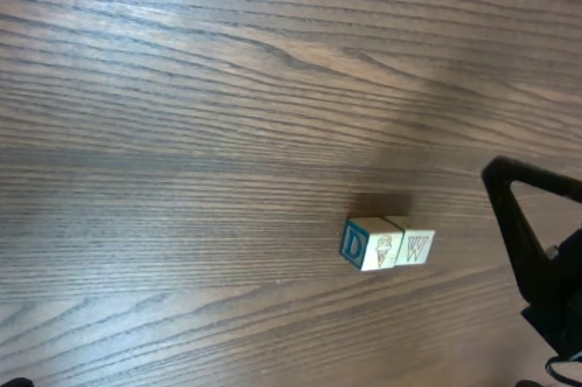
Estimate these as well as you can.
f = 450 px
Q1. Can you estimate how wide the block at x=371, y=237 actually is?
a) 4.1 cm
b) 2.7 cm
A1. a

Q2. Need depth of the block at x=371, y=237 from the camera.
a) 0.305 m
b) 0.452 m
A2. a

